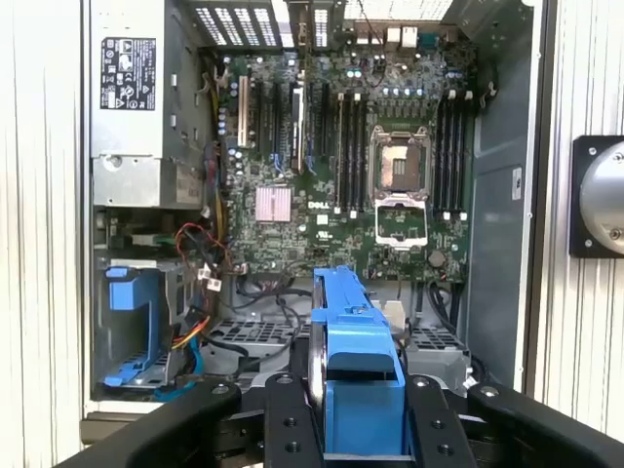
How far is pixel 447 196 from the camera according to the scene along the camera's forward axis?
48.7 cm

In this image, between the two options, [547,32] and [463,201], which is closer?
[547,32]

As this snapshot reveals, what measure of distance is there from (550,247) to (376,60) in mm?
338

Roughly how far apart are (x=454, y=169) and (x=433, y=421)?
441 mm

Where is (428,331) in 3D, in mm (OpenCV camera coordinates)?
(150, 117, 494)

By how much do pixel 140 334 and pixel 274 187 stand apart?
0.238 m

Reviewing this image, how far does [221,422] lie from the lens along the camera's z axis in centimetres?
10.1

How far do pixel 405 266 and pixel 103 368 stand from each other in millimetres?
359

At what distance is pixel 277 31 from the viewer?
1.436 ft

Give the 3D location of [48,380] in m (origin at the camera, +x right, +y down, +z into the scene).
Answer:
(-0.374, 0.201, 0.543)

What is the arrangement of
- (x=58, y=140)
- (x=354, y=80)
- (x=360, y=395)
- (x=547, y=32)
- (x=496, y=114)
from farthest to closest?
(x=58, y=140) → (x=354, y=80) → (x=496, y=114) → (x=547, y=32) → (x=360, y=395)

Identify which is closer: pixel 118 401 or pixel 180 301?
pixel 118 401

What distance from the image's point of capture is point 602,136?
497mm

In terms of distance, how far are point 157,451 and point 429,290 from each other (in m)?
0.466

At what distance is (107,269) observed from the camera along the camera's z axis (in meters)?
0.364

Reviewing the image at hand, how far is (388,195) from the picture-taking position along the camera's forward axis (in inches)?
19.12

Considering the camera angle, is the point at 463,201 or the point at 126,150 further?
the point at 463,201

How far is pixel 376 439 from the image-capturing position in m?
0.103

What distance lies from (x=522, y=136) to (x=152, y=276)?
0.391m

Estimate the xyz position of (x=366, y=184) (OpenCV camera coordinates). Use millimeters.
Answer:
(69, -69, 488)

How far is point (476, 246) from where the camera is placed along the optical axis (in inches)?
18.64

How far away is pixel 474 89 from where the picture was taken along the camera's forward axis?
0.475m

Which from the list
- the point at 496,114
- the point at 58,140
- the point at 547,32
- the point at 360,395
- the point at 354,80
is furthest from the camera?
the point at 58,140
